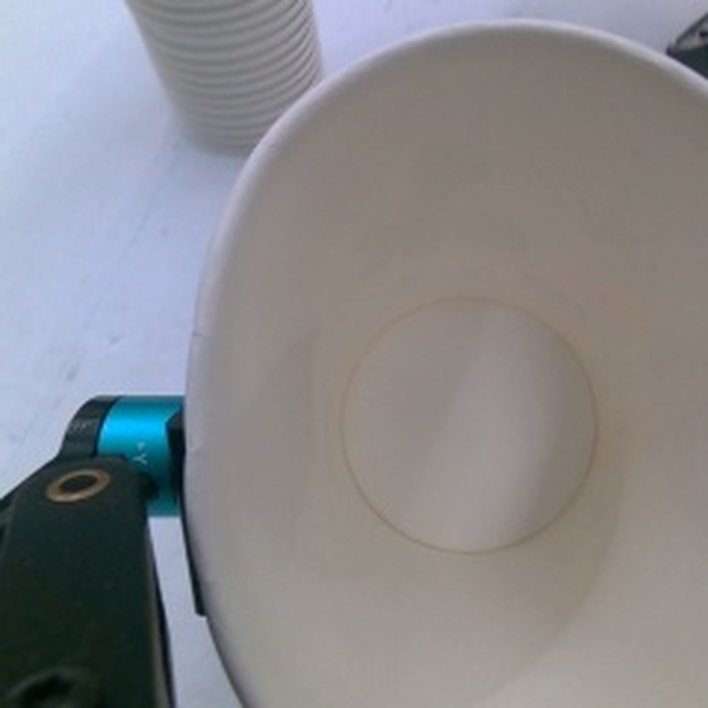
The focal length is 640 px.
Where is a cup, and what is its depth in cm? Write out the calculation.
Location: (234, 48)
Edges: (160, 75), (317, 75)
Size in pixels = 317 - 160 = 157 px
True size ~ 6.5 cm
Depth = focal length * true size / size in pixels = 640 * 6.5 / 157 = 26.5 cm
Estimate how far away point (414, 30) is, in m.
0.339
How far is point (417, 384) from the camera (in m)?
0.118
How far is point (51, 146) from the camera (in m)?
0.296
